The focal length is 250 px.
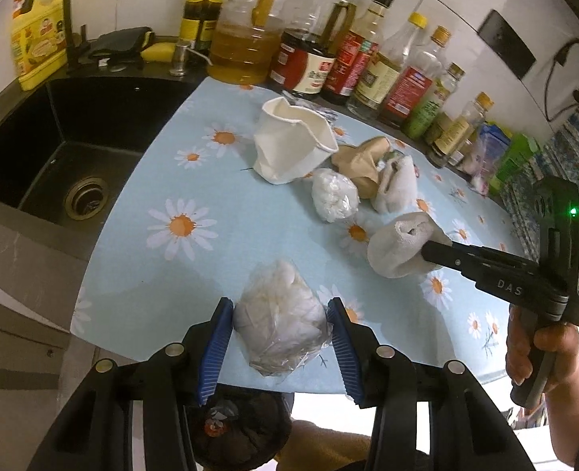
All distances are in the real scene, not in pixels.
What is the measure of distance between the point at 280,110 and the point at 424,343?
11.39 inches

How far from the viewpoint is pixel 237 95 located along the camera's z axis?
34.3cm

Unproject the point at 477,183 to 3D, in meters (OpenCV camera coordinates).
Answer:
(0.456, -0.128, 0.461)

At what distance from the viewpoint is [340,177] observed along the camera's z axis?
240mm

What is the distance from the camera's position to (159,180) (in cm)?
22.4

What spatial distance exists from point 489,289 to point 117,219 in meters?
0.310

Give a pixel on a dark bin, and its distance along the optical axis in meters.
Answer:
(237,432), 0.446 meters

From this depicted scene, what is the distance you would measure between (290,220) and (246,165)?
0.273 feet

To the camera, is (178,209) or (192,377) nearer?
(192,377)

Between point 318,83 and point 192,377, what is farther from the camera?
point 318,83

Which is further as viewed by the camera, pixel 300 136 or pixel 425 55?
pixel 425 55

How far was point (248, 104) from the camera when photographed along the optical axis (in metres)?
0.338

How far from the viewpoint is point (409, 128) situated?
0.450 meters

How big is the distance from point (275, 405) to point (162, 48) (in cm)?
78.5

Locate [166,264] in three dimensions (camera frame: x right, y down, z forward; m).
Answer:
(-0.103, 0.024, 0.188)

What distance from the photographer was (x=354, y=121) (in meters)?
0.412

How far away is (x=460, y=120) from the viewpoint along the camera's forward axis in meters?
0.357

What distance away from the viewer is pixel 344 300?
0.225 meters
